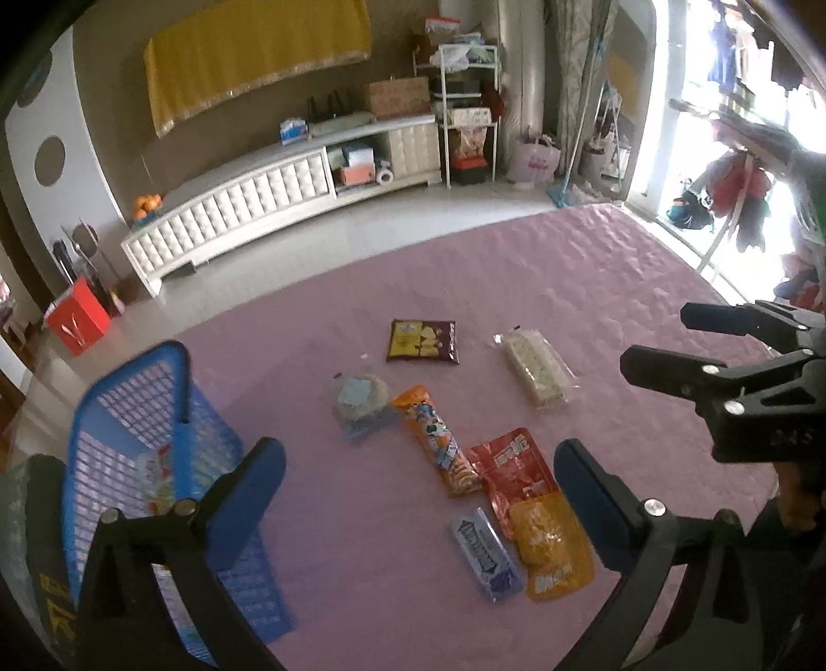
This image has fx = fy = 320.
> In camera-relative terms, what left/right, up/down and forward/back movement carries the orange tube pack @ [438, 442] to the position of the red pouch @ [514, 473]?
right 6.5 cm / down 3.0 cm / back 0.3 cm
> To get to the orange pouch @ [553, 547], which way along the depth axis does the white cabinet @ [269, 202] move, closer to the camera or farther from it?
closer
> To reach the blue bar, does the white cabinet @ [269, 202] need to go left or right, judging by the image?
right
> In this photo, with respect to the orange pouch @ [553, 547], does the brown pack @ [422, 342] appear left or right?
left
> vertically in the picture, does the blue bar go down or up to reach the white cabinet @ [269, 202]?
up
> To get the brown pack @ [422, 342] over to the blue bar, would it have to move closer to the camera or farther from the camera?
closer
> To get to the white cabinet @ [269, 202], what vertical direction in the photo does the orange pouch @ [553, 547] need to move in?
up
